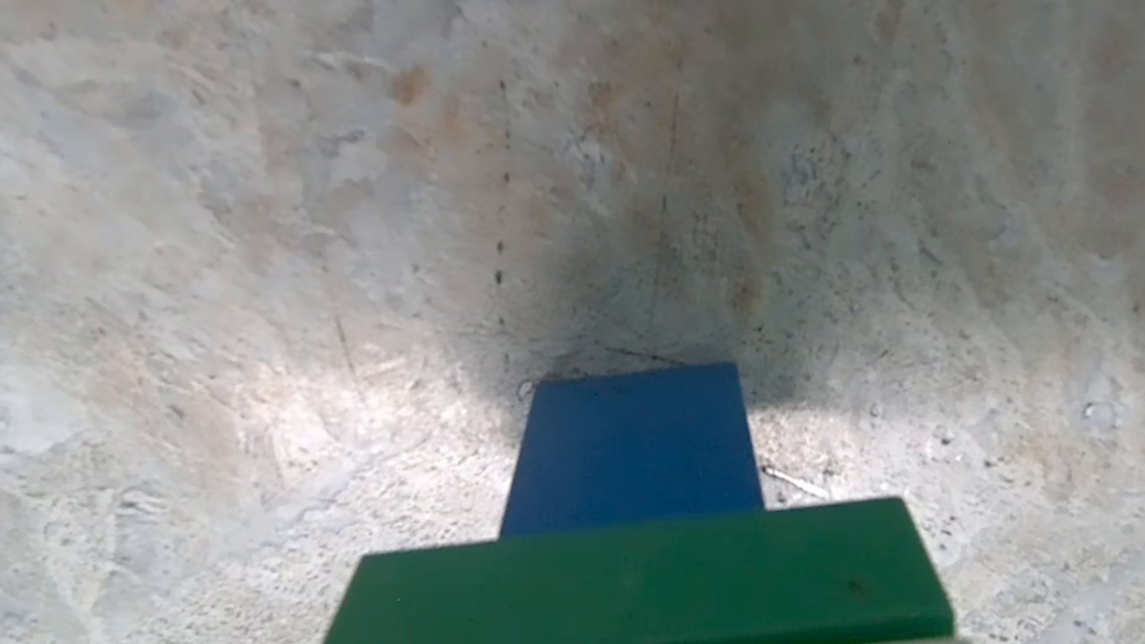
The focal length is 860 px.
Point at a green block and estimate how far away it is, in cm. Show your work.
Position in the image: (749, 585)
Opposite edges: (332, 627), (929, 566)
Size in the image = √((929 − 332)² + (627 − 566)²) = 600 px
Actual size ≈ 6.1 cm
Distance = focal length × actual size / size in the image = 860 × 6.1 / 600 = 8.7 cm
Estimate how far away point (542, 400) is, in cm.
13.0
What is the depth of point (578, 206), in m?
0.125
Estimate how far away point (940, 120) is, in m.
0.122
